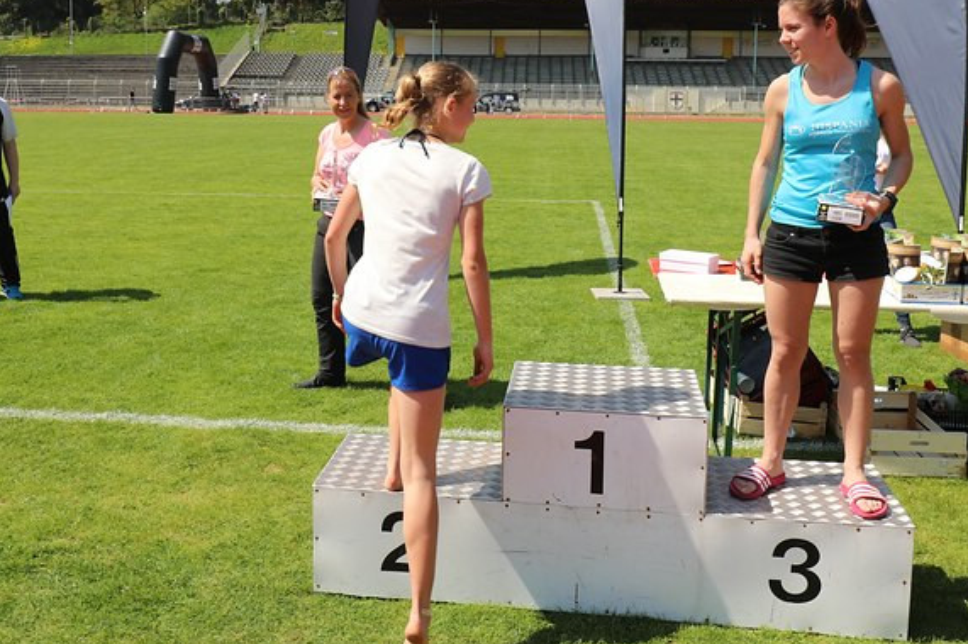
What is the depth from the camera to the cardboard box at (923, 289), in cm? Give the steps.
Edges: (885, 289), (962, 297)
Physical span across the line of sight ≈ 34.9 cm
Apparent span = √((962 − 885)² + (297 − 289)²) = 77 px
Focal length ≈ 1050 px
Distance = focal length × physical span ÷ apparent span = 1050 × 34.9 ÷ 77 = 475.9 cm
